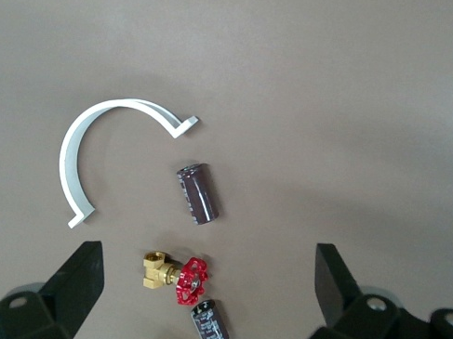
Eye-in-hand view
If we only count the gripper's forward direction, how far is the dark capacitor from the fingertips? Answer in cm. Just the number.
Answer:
22
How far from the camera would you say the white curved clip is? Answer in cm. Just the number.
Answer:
42
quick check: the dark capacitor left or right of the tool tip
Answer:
left
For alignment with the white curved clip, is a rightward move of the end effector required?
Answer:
nope
